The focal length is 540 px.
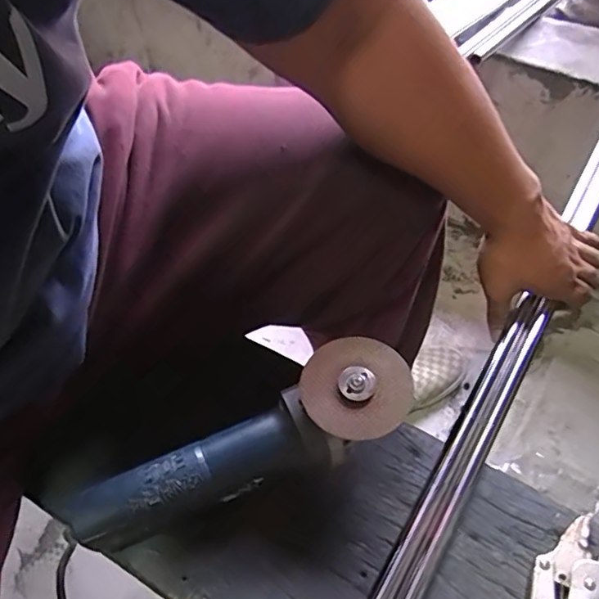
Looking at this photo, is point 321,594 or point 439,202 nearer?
point 321,594

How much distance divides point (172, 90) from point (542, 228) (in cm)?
36.1

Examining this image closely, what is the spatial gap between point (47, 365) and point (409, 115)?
31.3 cm

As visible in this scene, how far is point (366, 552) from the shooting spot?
451 mm

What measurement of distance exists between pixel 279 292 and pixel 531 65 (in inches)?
24.00

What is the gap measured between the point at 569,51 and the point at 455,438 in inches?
27.15

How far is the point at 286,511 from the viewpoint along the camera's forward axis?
1.499 ft

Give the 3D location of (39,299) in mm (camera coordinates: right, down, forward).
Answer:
(-174, 1, 356)

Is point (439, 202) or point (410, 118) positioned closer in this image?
point (410, 118)

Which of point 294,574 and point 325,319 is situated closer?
point 294,574

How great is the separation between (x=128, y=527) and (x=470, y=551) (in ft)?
0.936

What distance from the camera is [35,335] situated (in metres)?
0.360

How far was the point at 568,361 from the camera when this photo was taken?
3.223ft

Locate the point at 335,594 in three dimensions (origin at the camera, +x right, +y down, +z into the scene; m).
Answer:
(0.030, 0.243, 0.431)

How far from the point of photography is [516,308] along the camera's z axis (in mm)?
578

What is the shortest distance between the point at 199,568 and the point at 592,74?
0.852 metres

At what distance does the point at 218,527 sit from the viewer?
0.454 m

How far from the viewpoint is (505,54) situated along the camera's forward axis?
91.7cm

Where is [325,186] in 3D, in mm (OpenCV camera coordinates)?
(20, -92, 461)

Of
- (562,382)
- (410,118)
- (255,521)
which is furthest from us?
(562,382)

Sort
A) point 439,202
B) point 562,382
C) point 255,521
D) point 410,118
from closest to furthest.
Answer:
1. point 410,118
2. point 255,521
3. point 439,202
4. point 562,382

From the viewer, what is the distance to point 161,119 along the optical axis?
473mm

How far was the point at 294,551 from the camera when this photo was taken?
44.6 centimetres
